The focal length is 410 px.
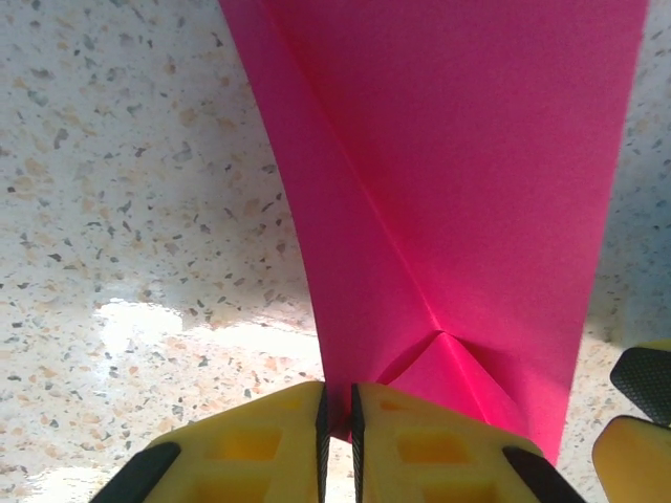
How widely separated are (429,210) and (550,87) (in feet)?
0.15

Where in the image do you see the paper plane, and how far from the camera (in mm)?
[451,157], 108 mm

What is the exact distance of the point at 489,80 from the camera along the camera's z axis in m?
0.10

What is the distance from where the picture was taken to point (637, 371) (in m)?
0.13

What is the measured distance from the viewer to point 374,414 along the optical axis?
0.237 ft

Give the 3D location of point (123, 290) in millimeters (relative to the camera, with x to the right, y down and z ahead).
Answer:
(-56, 11, 107)

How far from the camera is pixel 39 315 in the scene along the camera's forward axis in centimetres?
10.5

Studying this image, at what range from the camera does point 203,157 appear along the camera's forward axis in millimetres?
102

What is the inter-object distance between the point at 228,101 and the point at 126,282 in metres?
0.05

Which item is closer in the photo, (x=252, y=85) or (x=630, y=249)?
(x=252, y=85)

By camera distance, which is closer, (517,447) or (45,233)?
(517,447)

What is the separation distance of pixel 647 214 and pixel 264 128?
0.13 meters

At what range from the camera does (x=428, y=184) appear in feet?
0.36

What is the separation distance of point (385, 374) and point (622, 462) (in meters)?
0.06

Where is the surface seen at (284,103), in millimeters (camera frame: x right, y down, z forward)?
(-12, -35, 97)

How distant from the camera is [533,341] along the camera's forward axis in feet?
0.43

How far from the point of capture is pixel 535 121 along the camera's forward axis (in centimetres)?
11.0

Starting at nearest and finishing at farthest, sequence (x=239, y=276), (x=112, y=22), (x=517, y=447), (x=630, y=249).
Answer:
(x=517, y=447) → (x=112, y=22) → (x=239, y=276) → (x=630, y=249)
